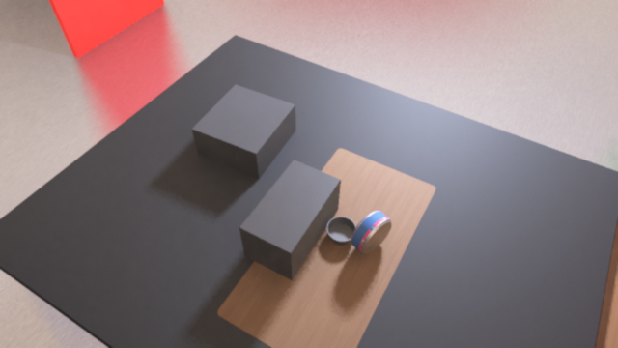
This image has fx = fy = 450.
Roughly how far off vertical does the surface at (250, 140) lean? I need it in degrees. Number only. 90
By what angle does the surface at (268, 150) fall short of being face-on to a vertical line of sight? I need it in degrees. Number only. 90
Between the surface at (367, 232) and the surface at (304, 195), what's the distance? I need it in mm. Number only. 137
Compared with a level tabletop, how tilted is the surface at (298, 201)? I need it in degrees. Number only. 0
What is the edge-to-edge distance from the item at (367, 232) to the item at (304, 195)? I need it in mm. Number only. 64
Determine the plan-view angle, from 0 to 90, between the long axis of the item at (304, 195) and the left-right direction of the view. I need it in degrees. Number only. 61
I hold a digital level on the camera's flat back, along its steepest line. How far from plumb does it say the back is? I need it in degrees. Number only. 49
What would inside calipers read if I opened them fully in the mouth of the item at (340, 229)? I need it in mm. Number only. 56
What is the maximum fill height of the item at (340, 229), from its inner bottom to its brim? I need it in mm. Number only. 19
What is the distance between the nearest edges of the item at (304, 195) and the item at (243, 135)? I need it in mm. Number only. 85
